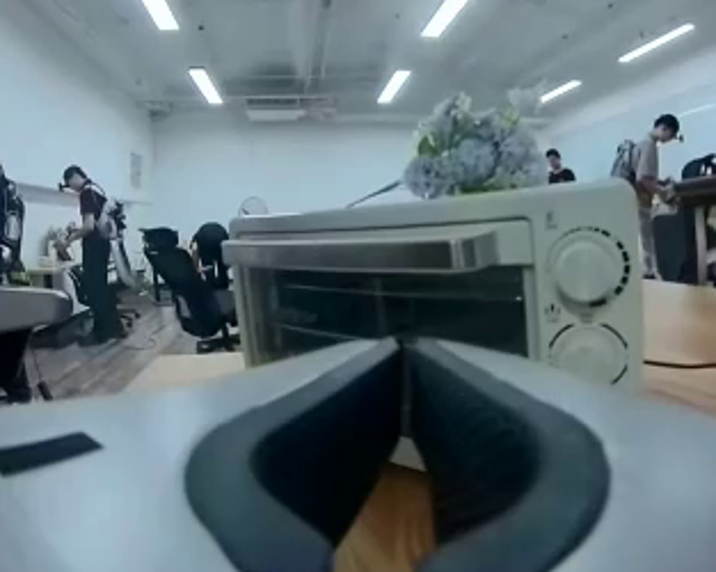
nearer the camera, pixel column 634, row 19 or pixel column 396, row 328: pixel column 396, row 328
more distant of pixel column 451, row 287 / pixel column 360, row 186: pixel column 360, row 186
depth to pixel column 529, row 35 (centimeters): 372
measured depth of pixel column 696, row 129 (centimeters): 303
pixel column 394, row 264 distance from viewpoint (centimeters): 25
